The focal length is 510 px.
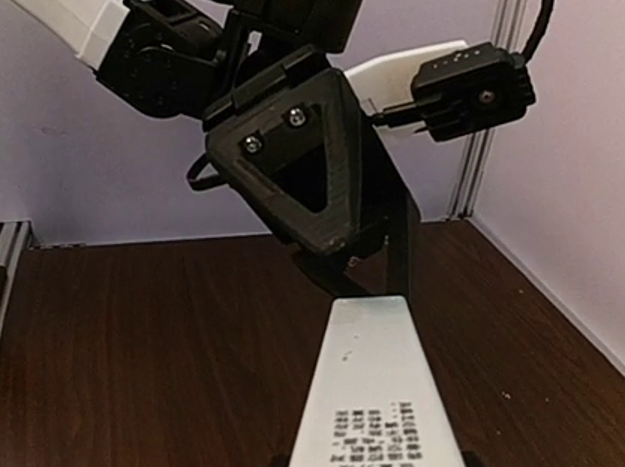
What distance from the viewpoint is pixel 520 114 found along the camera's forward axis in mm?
219

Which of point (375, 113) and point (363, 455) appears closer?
point (363, 455)

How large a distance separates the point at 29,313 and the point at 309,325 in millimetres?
329

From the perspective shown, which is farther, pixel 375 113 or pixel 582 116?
pixel 582 116

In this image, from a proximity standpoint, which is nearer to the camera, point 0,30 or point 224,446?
point 224,446

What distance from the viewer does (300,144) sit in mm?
204

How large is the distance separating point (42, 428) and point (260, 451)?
0.203 meters

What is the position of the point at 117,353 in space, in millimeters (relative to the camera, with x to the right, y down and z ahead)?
(-205, 127, 499)

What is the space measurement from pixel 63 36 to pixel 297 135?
0.191m

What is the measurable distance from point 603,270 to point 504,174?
25.0cm

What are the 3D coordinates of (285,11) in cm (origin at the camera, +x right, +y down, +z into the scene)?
(-1.7, -12.3, 26.3)

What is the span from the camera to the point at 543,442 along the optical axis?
17.62 inches

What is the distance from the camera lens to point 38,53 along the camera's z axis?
1.834 feet

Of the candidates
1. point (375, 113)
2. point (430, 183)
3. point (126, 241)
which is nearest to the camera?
point (375, 113)

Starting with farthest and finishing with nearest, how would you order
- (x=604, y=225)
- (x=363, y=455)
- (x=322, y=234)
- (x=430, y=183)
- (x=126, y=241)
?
(x=430, y=183) → (x=126, y=241) → (x=604, y=225) → (x=322, y=234) → (x=363, y=455)

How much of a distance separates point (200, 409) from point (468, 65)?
387mm

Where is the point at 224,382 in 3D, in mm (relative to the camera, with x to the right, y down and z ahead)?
(-89, 148, 488)

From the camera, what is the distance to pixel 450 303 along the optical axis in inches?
25.10

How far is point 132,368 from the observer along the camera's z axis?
485 mm

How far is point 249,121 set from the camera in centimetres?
20.5

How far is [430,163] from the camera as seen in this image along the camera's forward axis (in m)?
0.838

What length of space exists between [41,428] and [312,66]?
0.403 m

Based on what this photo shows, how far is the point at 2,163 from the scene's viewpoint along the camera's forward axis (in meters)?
0.618
